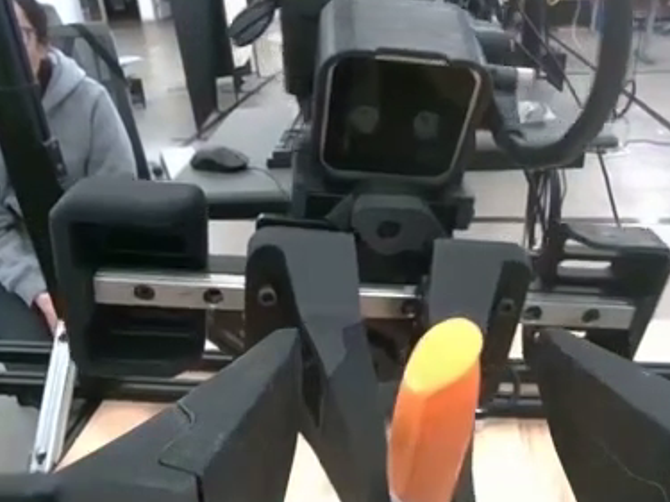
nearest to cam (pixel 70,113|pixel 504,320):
Pixel 504,320
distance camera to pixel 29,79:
51 centimetres
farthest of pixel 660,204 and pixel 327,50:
Pixel 660,204
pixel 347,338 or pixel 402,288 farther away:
Pixel 402,288
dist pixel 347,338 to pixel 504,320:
5 centimetres
